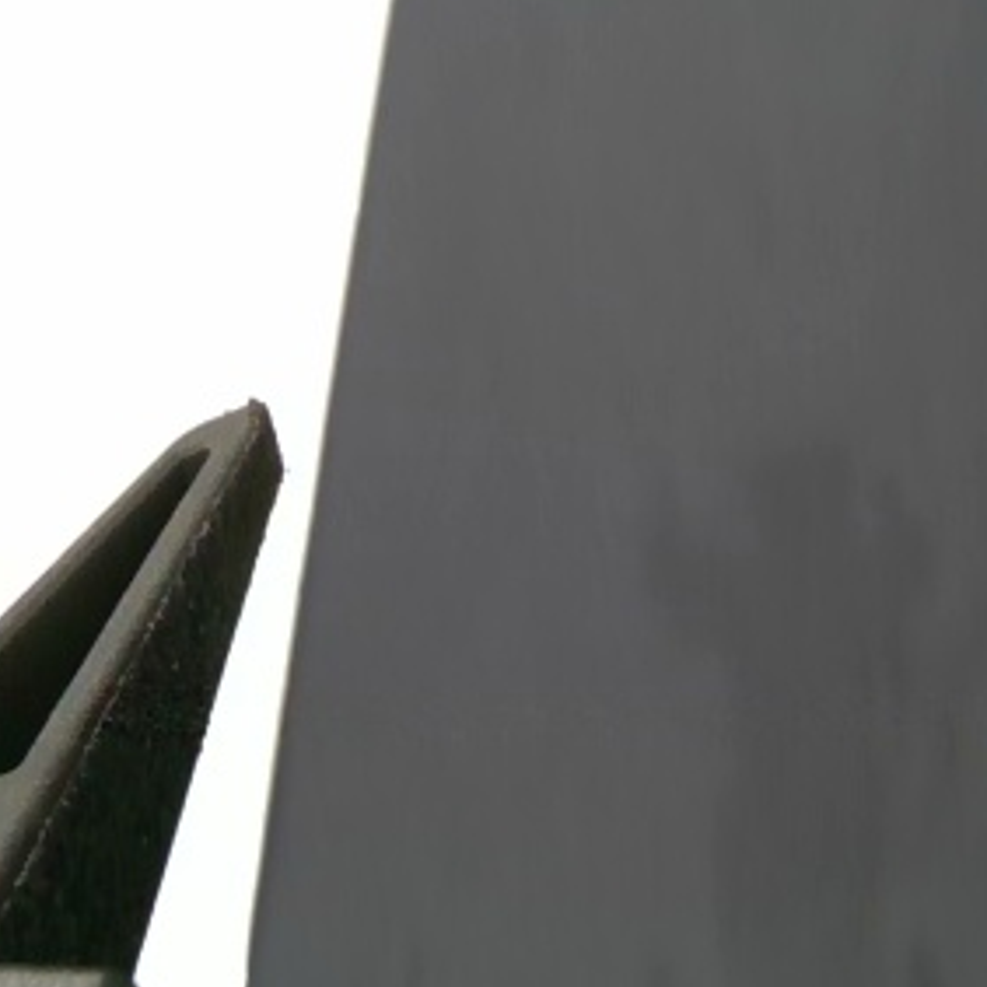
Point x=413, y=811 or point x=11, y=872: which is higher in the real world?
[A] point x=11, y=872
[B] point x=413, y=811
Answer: A
